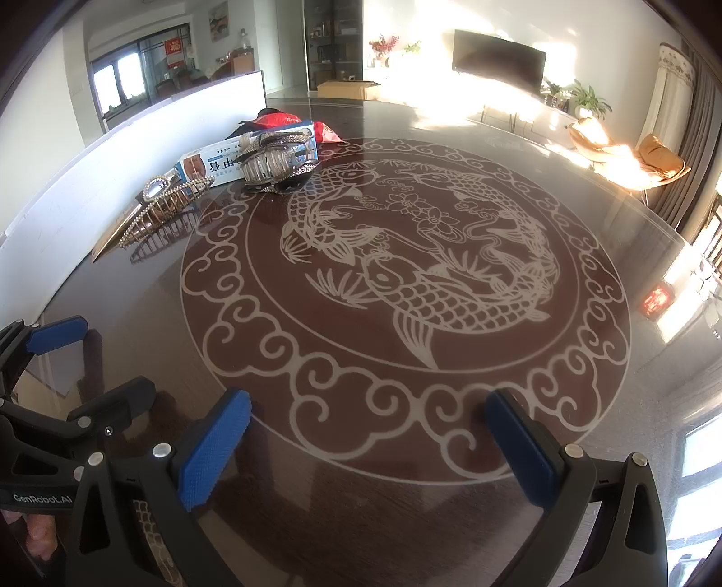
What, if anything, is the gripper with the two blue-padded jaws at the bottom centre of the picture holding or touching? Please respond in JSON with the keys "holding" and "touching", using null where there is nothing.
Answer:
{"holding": null, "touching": null}
does the camera sit more than 20 cm from the surface at [195, 132]
(Y/N)
Answer:
Y
Where along the depth axis is the red packet @ [324, 131], counting from the camera? No need to be exact. Tell me briefly.
Answer:
The camera depth at the red packet @ [324, 131] is 26 cm.
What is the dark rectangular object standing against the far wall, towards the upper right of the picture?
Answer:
It is a flat-screen television.
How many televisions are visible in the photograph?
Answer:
One television.
From this vantage point, how far off is the surface at [339, 342]? No need to be exact. Answer in a sentence.
Answer:
The distance from the camera to the surface at [339, 342] is 13 cm.
